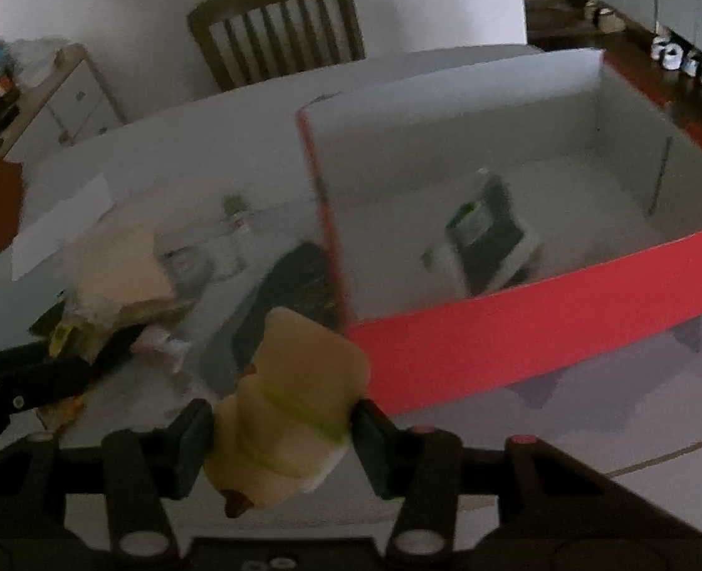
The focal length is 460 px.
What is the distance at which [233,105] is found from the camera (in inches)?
23.28

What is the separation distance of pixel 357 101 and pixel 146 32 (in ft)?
3.573

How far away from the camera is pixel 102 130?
112.8 cm

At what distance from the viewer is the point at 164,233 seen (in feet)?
1.462

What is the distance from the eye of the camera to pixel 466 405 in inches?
10.89

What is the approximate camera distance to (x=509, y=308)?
8.19 inches

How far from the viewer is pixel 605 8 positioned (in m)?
2.074

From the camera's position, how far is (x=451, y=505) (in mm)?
69

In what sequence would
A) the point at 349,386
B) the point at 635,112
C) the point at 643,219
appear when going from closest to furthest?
the point at 349,386 → the point at 635,112 → the point at 643,219

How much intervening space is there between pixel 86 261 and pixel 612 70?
47.1 centimetres

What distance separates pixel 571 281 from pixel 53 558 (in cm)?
21.2

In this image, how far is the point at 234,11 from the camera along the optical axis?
41.37 inches

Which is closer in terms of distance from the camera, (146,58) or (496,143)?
(496,143)

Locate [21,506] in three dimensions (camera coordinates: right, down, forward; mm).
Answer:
(-49, 34, 53)

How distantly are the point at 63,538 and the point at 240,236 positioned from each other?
1.186 feet

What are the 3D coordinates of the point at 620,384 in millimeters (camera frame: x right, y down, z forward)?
(175, 60, 261)

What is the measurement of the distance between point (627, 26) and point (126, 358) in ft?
9.591

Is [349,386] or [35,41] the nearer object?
[349,386]

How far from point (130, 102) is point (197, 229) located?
107.5cm

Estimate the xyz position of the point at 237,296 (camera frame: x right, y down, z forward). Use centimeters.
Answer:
(-9.1, 0.9, 37.2)

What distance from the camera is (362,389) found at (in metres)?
0.136

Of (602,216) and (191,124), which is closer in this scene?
(602,216)

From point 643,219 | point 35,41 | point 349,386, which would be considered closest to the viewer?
point 349,386
